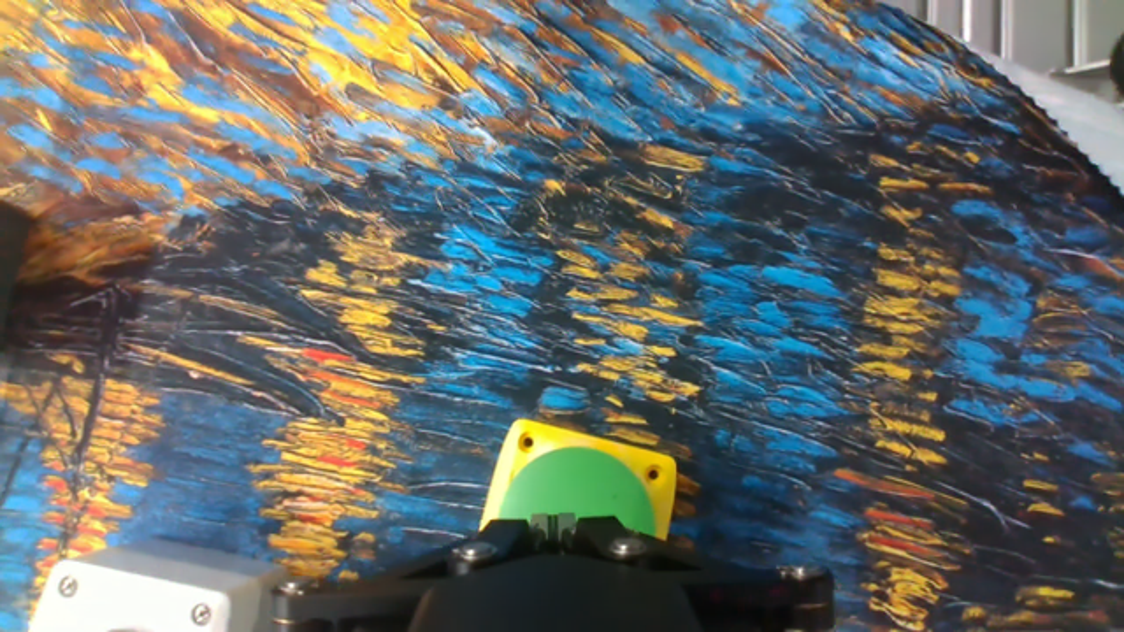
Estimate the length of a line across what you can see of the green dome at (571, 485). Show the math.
Physical size: about 5.1 cm
Opposite edges: (515, 479), (648, 494)
Size in pixels = sqrt((648 - 515)^2 + (494 - 479)^2) = 134 px
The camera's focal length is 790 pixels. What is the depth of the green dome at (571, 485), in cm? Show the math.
Distance = focal length * physical size / size in pixels = 790 * 5.1 / 134 = 30.1 cm
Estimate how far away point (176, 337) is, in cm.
39.1
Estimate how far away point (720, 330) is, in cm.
39.6
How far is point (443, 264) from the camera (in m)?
0.400
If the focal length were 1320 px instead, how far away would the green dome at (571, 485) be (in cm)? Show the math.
Distance = focal length * physical size / size in pixels = 1320 * 5.1 / 134 = 50.2 cm
